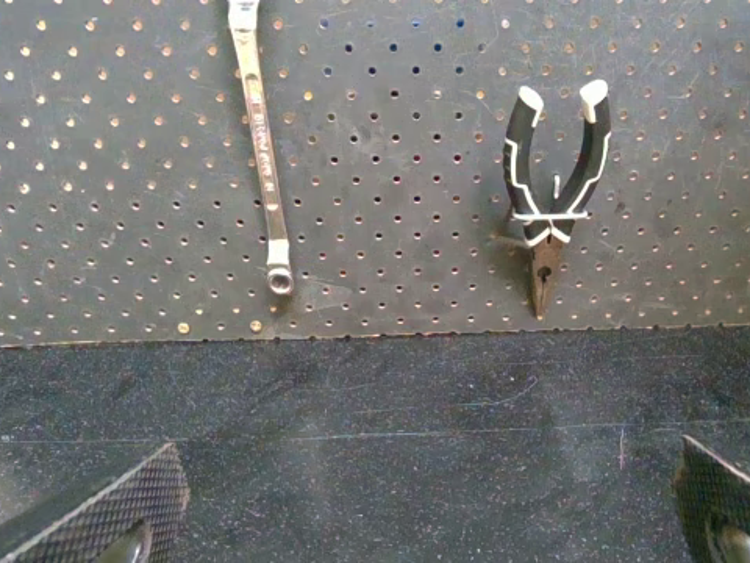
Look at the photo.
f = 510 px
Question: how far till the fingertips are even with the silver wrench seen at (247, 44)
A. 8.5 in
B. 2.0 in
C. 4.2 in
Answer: A. 8.5 in

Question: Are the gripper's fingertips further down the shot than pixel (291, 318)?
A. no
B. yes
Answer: B. yes

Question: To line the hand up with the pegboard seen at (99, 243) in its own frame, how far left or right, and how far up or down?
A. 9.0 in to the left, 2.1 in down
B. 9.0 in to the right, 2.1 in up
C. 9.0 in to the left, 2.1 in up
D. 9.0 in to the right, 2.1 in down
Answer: A. 9.0 in to the left, 2.1 in down

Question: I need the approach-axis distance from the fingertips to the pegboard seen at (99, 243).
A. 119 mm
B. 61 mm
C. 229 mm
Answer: C. 229 mm

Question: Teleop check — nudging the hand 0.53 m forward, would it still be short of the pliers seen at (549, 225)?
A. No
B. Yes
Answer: A. No

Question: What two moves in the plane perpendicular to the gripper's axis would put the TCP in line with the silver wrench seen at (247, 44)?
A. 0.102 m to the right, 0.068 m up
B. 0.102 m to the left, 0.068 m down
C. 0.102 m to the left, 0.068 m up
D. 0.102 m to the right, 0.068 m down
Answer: C. 0.102 m to the left, 0.068 m up

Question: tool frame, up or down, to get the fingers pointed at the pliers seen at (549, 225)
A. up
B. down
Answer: B. down

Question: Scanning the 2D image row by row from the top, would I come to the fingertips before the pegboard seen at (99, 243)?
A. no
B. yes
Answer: A. no

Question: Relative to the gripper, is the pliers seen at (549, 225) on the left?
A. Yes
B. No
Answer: B. No

